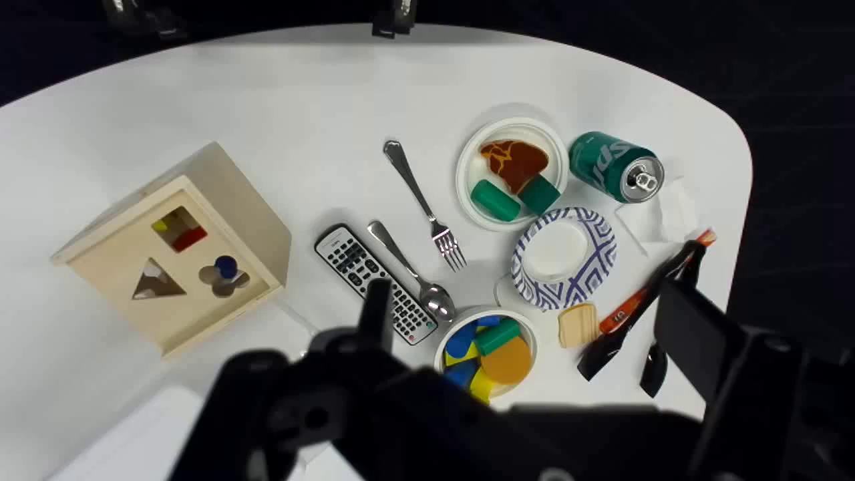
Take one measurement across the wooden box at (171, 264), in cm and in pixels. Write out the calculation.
Real size ≈ 18.2 cm
Edges: (112, 305), (265, 201)
Size in the image = √((265 - 112)² + (305 - 201)²) = 185 px
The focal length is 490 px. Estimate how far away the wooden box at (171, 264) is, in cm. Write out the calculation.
Depth = focal length × real size / size in the image = 490 × 18.2 / 185 = 48.2 cm
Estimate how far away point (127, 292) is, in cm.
46.2
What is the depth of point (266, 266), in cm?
47.2
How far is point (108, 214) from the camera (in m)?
0.492
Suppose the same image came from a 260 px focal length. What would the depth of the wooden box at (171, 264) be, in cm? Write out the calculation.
Depth = focal length × real size / size in the image = 260 × 18.2 / 185 = 25.6 cm
